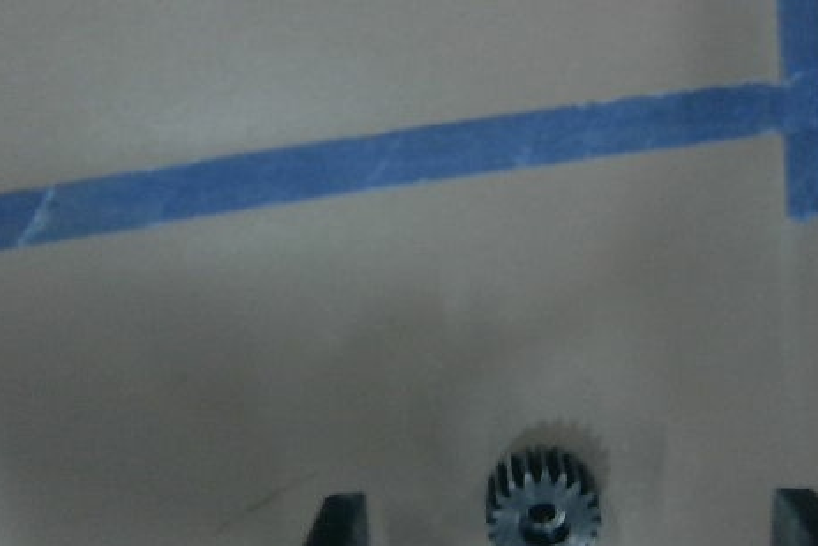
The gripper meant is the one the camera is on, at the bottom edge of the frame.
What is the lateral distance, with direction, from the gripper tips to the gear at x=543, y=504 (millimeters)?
left: 5 millimetres

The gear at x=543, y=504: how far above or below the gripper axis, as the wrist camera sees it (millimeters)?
up: 4 millimetres

